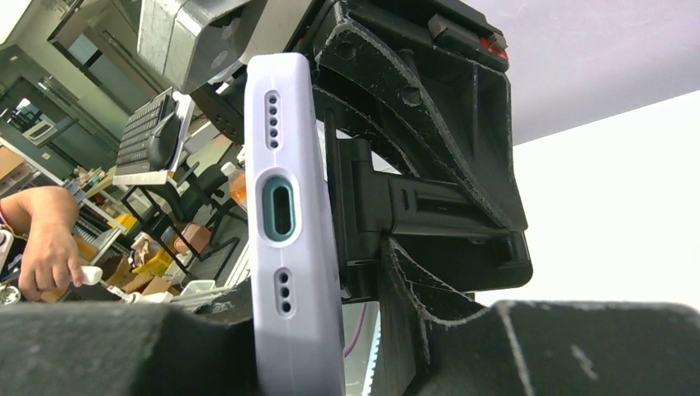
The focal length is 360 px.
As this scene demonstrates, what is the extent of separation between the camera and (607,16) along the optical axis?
0.524 m

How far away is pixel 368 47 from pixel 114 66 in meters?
5.630

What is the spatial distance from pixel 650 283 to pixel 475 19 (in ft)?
1.247

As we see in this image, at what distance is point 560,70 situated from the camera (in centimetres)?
59.1

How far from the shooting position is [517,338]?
32 millimetres

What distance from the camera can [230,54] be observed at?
16.0cm

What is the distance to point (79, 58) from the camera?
442.1cm

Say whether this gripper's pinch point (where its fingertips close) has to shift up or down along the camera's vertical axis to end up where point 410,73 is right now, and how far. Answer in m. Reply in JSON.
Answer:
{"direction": "up", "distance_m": 0.068}

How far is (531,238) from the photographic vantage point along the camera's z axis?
0.498m

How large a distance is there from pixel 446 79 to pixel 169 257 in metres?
3.162

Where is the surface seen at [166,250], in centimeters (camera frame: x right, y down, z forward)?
(-138.9, 39.1, 271.2)

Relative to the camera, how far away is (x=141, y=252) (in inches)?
113.92

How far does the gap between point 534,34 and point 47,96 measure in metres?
5.645

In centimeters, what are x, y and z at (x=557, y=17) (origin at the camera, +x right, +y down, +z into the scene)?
(31.9, -27.7, 53.8)

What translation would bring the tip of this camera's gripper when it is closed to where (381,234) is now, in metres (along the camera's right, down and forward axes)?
(0.014, -0.004, -0.020)

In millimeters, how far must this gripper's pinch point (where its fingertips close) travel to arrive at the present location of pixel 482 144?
82

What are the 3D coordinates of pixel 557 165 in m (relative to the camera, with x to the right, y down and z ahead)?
(0.331, -0.053, 0.560)

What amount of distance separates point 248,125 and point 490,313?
6.0cm

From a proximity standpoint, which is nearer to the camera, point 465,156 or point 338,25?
point 338,25

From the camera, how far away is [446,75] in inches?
6.62

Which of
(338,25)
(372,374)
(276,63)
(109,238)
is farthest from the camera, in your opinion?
(109,238)

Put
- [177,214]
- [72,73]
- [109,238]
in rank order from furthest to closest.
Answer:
[72,73] > [109,238] > [177,214]

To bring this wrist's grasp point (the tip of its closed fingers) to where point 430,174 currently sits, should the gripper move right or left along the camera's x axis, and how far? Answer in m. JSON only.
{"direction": "right", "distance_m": 0.040}

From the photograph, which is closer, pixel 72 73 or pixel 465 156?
pixel 465 156

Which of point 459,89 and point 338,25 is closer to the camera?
point 338,25

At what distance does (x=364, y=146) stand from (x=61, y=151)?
19.014ft

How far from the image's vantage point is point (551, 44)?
1.860ft
